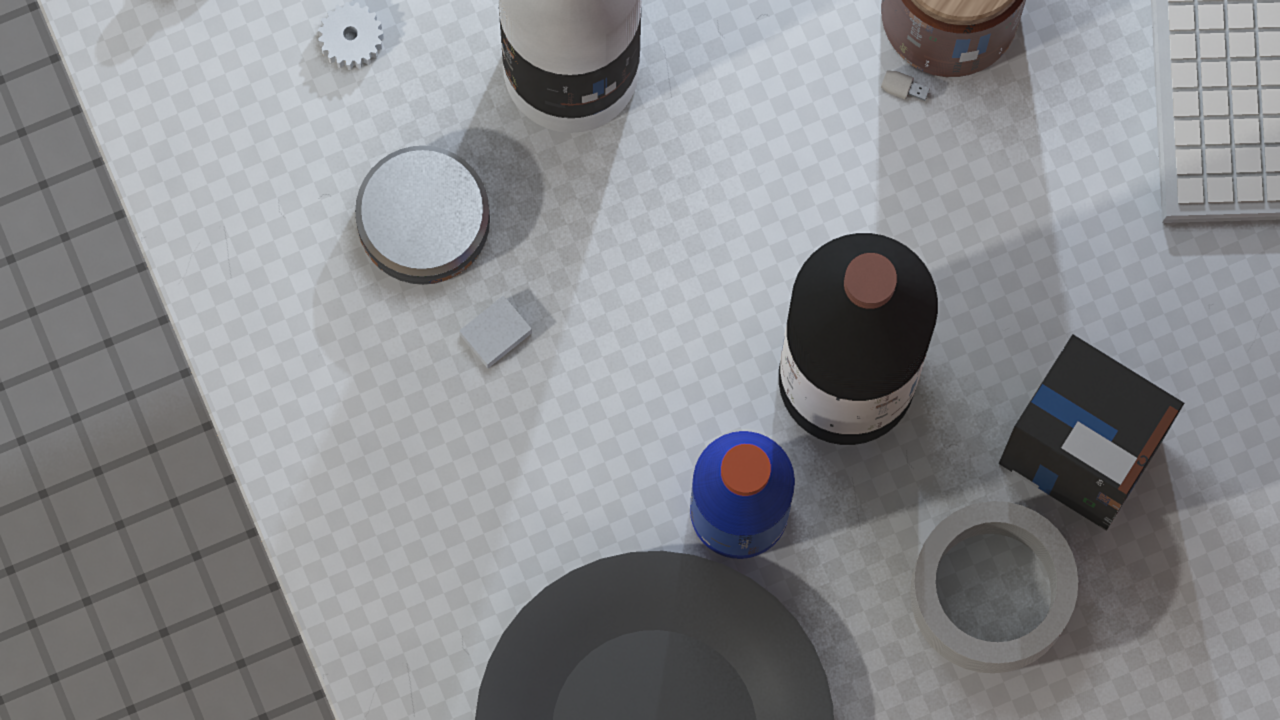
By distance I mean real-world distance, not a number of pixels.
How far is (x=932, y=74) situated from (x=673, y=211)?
7.44 inches

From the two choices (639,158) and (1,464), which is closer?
(639,158)

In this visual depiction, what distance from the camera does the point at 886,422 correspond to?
340.3cm

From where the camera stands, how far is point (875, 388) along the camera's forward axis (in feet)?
10.696

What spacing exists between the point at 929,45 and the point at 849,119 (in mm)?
93

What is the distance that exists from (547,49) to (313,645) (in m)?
0.422

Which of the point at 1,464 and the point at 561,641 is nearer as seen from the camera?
the point at 561,641

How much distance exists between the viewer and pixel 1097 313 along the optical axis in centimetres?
346.6

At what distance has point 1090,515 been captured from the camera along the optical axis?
11.233ft

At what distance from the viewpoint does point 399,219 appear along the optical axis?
3.438m

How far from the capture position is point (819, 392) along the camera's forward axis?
3306 millimetres

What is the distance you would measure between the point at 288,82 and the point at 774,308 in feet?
1.134

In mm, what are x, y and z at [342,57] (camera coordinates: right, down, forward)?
(-191, -194, 3479)

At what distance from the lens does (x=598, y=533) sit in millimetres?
3437

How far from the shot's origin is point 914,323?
3204mm

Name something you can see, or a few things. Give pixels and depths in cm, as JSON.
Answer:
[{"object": "bottle", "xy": [856, 337], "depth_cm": 319.2}]

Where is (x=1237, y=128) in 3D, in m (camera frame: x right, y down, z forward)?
(0.383, -0.148, 3.472)
